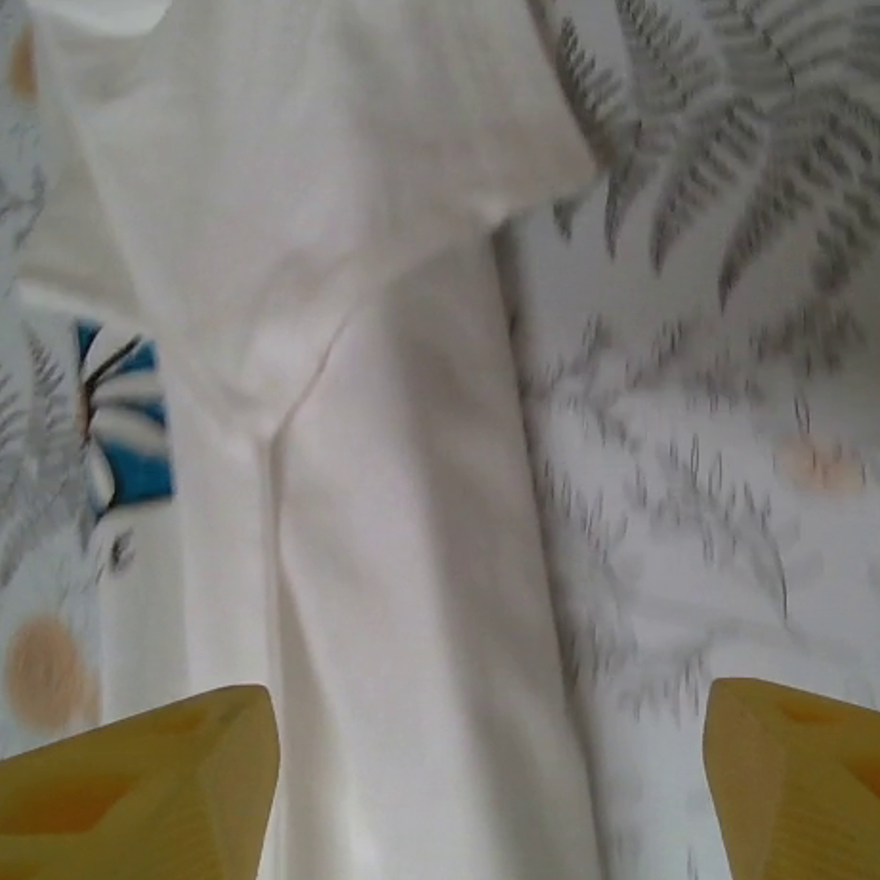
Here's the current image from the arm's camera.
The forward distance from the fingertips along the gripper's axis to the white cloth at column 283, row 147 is 149 millimetres.
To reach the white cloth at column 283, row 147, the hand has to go left.
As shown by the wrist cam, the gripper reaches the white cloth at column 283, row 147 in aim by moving up.
